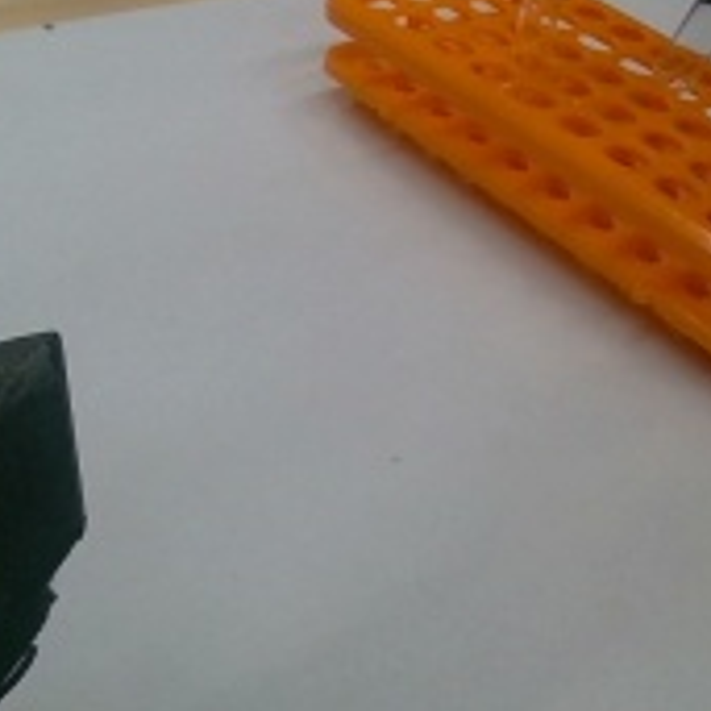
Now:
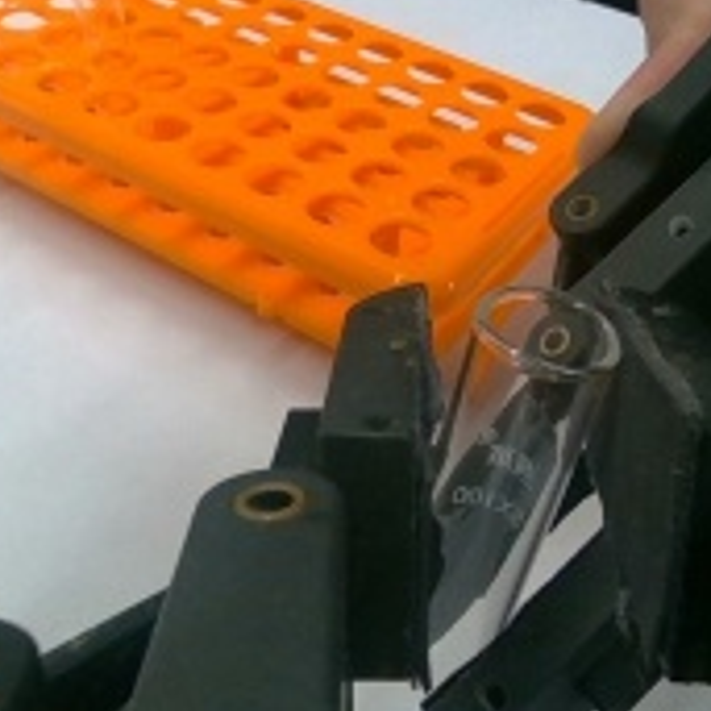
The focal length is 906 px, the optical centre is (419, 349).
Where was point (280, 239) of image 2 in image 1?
[685, 238]
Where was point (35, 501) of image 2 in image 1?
[438, 403]
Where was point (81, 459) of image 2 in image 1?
[472, 381]
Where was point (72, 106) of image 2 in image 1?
[500, 91]
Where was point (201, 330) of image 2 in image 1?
[567, 303]
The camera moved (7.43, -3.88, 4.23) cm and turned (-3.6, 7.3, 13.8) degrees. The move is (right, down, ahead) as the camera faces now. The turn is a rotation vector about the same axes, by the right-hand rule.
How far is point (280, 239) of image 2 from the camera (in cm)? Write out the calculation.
In image 1: (685, 238)
Lens distortion: small
With the camera's turn undone = (685, 238) rotated by (3.6, -7.3, -13.8) degrees = (527, 138)
Disparity in x = 527 - 280 = 247 px
Pixels from centre = 527 - 419 = 108 px
Depth = (focal length · move right - pixels from centre · move ahead) / disparity = (906 · 7.43 - 108 · 4.23) / 247 = (6731.58 - 456.84) / 247 = 6274.74 / 247 = 25.4 cm
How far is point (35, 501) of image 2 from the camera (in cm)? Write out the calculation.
In image 1: (438, 403)
Lens distortion: small
With the camera's turn undone = (438, 403) rotated by (3.6, -7.3, -13.8) degrees = (329, 354)
Disparity in x = 329 - 35 = 294 px
Pixels from centre = 329 - 419 = -90 px
Depth = (focal length · move right - pixels from centre · move ahead) / disparity = (906 · 7.43 - (-90) · 4.23) / 294 = (6731.58 - (-380.7)) / 294 = 7112.28 / 294 = 24.2 cm
